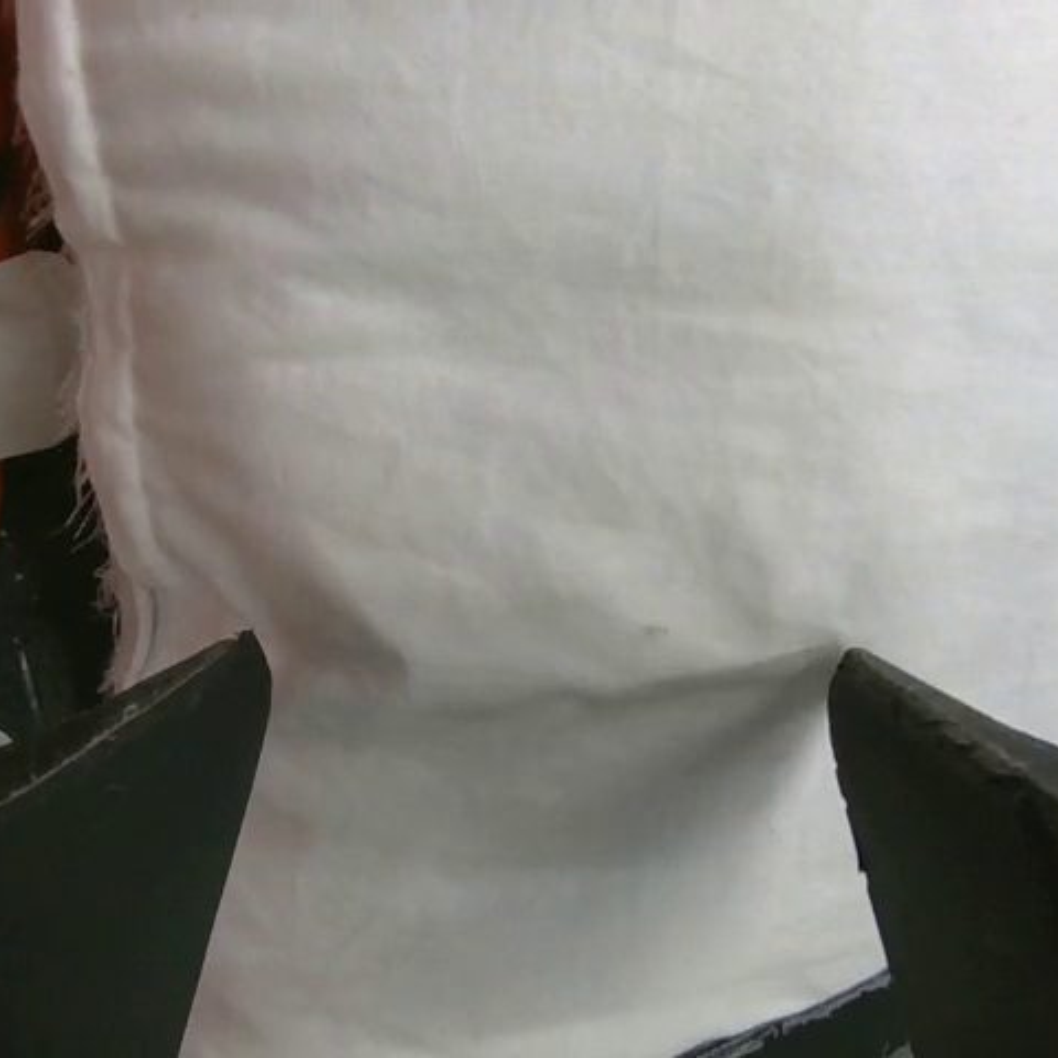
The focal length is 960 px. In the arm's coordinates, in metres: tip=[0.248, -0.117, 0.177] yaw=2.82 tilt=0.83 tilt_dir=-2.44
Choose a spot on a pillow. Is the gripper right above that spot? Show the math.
Pillow: at (693, 342)
Going straight down, the gripper lands at: (540, 651)
Error right in the image ~ 0.010 m
Error up in the image ~ 0.048 m
Image right, in the arm's axes = (cos(yaw), sin(yaw)) = (cos(2.82), sin(2.82)) = (-0.949, 0.316)
Image up, in the arm's axes = (-sin(yaw), cos(yaw)) = (-0.316, -0.949)
Move = error right * image right + error up * image up = 0.010 * (-0.949, 0.316) + 0.048 * (-0.316, -0.949) = (-0.025, -0.042) m
Goal = tip + move = (0.248, -0.117) + (-0.025, -0.042) = (0.223, -0.159) m
Length of the move = sqrt((-0.025)**2 + (-0.042)**2) = 0.049 m
Lined up (within 0.02 m)? 0.049 >= 0.02, so no
